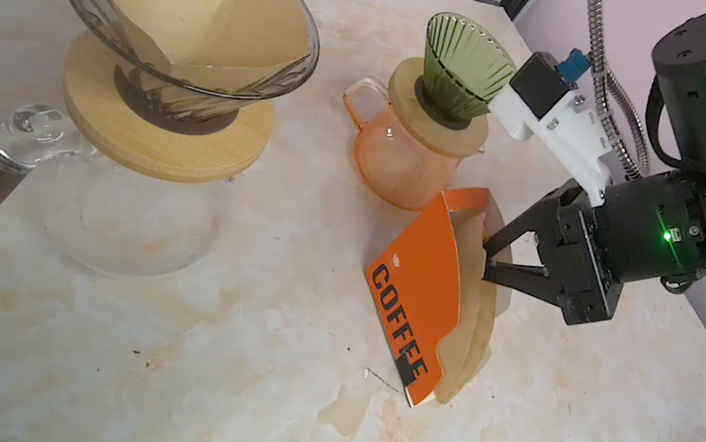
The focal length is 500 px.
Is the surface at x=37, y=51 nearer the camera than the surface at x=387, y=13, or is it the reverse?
the surface at x=37, y=51

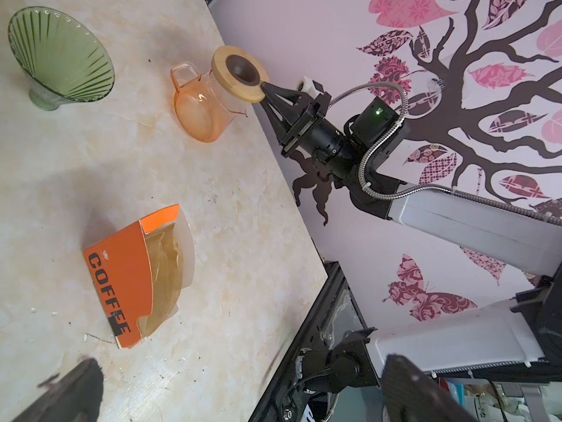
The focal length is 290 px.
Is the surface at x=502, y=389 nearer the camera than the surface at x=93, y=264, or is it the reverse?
the surface at x=93, y=264

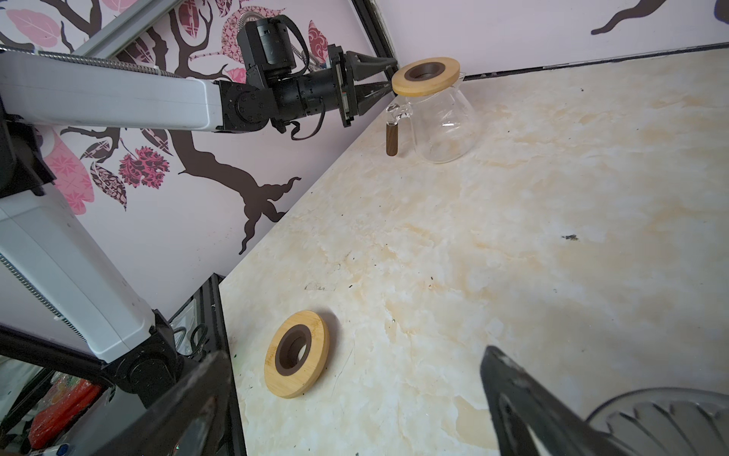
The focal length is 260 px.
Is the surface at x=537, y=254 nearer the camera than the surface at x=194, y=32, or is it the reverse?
the surface at x=537, y=254

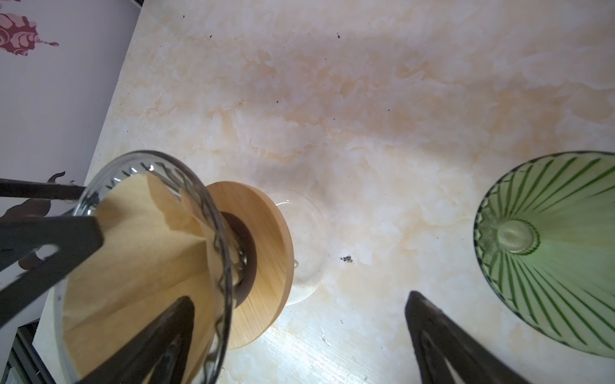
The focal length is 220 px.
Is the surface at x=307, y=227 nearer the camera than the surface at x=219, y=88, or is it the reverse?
the surface at x=307, y=227

